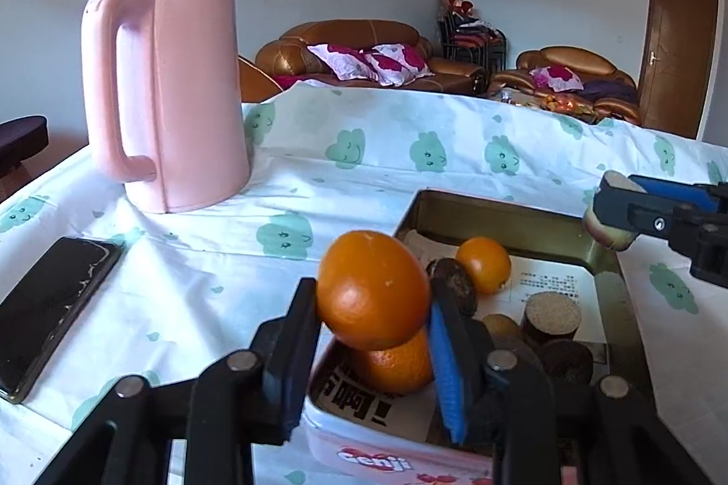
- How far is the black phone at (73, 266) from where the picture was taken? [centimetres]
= 21.7
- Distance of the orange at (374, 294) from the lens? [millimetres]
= 100
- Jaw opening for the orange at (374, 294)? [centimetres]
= 3.2
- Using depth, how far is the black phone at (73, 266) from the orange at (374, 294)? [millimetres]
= 256
